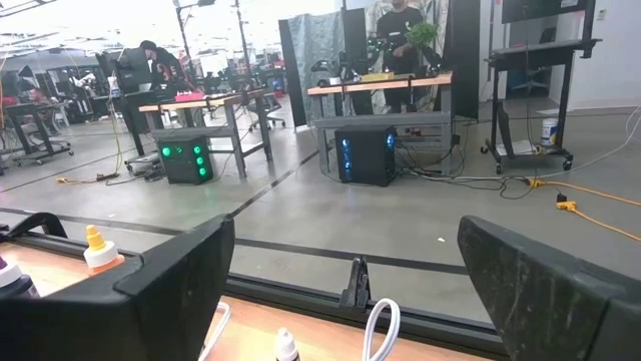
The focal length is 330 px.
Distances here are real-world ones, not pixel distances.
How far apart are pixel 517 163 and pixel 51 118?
597.9 cm

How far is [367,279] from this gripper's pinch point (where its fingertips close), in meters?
0.27

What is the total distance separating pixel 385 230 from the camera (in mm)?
2085

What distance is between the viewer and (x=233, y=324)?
0.35m

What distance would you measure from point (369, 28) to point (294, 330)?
3071 millimetres

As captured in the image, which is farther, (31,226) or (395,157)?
(395,157)

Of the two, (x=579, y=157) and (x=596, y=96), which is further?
(x=596, y=96)

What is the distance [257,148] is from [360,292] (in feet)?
10.94

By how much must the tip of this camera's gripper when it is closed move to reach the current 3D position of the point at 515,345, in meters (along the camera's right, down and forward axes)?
(0.039, 0.024, -0.026)

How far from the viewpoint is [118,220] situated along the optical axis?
2520 millimetres

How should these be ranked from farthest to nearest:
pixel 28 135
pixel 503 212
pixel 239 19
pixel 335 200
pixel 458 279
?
pixel 28 135 > pixel 239 19 > pixel 335 200 > pixel 503 212 > pixel 458 279

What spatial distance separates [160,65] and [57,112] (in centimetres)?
278.7

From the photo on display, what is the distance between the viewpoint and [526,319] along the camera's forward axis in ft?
0.26

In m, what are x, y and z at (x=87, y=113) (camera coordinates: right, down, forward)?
(-3.458, -0.998, 4.773)

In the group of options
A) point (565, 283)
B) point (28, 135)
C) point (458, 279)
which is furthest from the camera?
point (28, 135)

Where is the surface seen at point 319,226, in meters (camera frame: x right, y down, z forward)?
(-0.013, 0.298, 2.197)

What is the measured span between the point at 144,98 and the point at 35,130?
2.74 metres

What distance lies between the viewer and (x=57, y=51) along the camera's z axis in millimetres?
4358

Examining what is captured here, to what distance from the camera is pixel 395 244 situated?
6.330ft

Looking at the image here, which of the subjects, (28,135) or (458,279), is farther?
(28,135)

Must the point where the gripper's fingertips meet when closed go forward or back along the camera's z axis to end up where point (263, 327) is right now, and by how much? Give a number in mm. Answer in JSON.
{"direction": "forward", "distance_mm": 232}

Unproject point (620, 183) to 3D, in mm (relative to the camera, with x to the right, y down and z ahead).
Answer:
(2146, 11, 2326)

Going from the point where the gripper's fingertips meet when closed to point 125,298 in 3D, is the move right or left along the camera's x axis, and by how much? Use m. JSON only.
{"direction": "left", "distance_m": 0.045}

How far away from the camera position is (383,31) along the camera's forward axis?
8.893ft

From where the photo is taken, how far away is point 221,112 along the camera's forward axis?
3.32 m

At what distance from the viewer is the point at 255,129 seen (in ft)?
12.23

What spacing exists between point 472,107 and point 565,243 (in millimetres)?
2791
